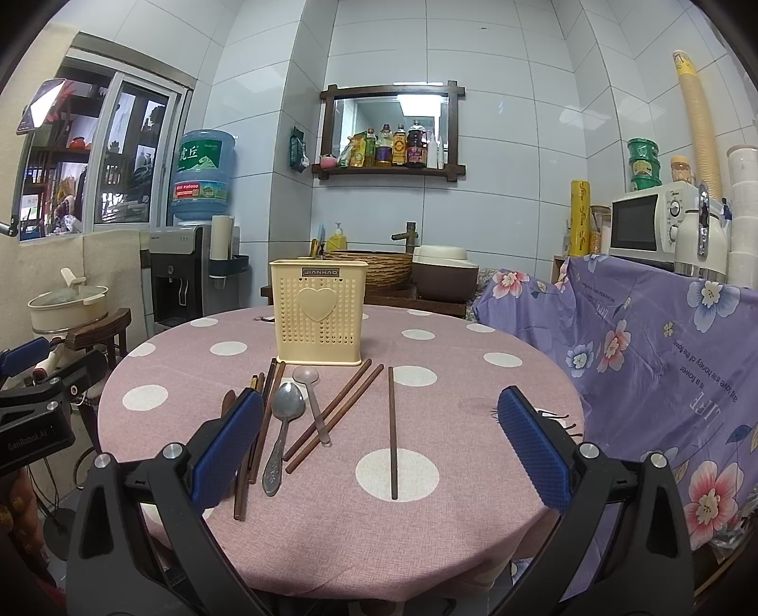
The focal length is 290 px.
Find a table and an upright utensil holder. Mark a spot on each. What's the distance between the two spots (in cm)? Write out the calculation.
Table: pixel (474, 379), depth: about 40.4 cm
Upright utensil holder: pixel (319, 313), depth: about 41.6 cm
Gap across the image: about 24.7 cm
Depth gap = 41.6 - 40.4 = 1.2 cm
Distance = sqrt(gap across the image^2 + depth gap^2) = sqrt(24.7^2 + 1.2^2) = 24.7 cm
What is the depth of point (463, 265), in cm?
92.0
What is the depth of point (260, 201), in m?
1.10
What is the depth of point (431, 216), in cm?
136.8
